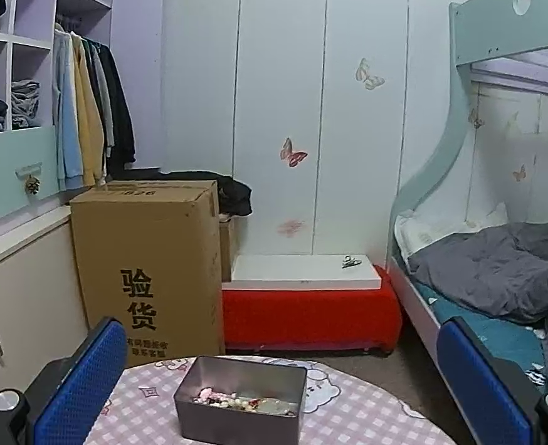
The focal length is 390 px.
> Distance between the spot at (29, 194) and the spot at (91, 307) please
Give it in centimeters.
43.0
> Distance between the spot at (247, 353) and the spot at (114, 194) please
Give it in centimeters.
93.4
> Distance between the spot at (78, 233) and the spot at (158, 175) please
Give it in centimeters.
60.9
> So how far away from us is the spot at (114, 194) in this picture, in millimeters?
1169
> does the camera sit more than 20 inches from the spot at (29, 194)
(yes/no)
Yes
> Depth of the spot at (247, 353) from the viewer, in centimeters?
167.8
